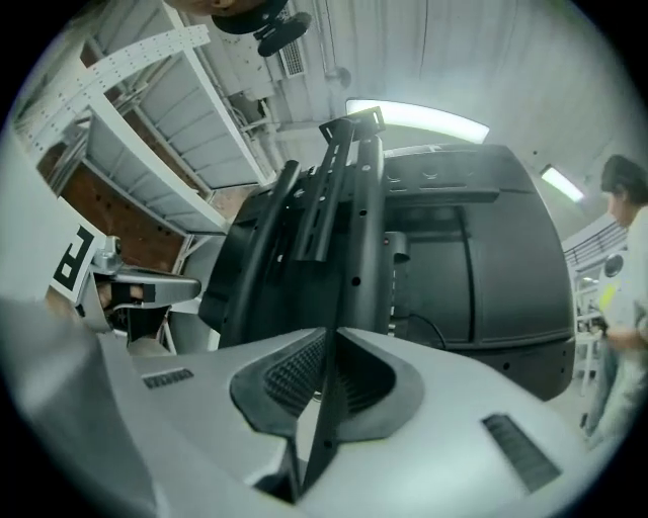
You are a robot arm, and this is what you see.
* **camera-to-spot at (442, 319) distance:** 20.0 centimetres
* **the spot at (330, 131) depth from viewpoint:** 51.8 centimetres
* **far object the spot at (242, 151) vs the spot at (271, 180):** The spot at (271, 180)
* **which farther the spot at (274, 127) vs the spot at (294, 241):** The spot at (274, 127)
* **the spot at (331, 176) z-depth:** 32.1 centimetres
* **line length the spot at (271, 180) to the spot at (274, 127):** 74.0 centimetres
